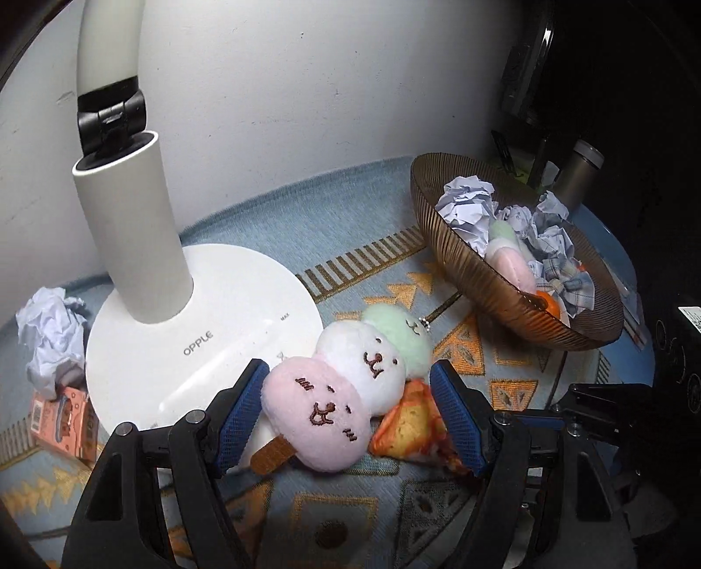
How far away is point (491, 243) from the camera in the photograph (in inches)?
6.85

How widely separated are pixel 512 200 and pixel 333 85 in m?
0.274

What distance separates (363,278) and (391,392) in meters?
0.109

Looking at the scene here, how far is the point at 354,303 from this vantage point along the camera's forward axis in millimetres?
196

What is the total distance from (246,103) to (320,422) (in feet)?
0.676

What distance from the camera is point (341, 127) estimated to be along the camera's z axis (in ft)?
0.729

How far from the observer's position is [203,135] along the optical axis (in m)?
0.147

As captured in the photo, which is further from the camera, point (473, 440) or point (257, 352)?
point (257, 352)

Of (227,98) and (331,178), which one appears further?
(331,178)

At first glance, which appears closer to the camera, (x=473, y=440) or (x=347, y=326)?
(x=473, y=440)

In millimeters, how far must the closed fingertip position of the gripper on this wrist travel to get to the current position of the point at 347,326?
18

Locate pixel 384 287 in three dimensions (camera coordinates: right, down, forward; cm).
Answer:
(2.9, -0.4, 21.3)

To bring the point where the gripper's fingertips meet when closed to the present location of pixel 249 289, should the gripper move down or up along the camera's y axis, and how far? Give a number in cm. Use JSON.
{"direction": "up", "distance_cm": 3.6}

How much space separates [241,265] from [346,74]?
0.187 metres

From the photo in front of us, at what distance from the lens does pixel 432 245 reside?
18.7 cm

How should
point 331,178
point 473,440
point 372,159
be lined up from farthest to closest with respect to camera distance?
point 372,159, point 331,178, point 473,440

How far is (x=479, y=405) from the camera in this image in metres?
0.081

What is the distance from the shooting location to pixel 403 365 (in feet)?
0.449

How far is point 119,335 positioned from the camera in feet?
0.387

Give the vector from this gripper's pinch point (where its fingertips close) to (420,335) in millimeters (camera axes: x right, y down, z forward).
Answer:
(43, -9, 24)

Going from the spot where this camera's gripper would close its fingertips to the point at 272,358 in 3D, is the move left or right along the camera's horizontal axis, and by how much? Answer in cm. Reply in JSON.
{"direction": "left", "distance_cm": 4.0}

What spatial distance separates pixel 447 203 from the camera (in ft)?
0.623

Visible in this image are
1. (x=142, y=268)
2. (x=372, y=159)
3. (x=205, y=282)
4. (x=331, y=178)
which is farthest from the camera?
(x=372, y=159)

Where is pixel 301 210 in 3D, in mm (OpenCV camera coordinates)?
(-45, -79, 249)

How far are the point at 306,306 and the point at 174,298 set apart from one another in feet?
0.269

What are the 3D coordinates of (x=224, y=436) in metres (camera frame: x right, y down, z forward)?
(-0.038, 0.044, 0.068)

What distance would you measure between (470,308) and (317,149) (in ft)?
0.657
